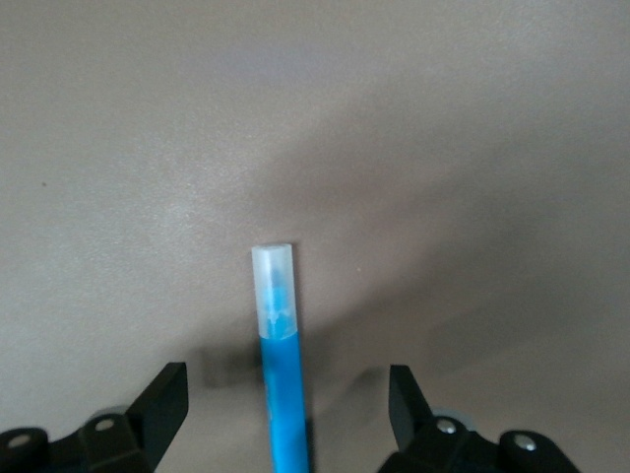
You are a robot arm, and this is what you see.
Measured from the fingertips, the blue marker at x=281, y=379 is 0.015 m away.
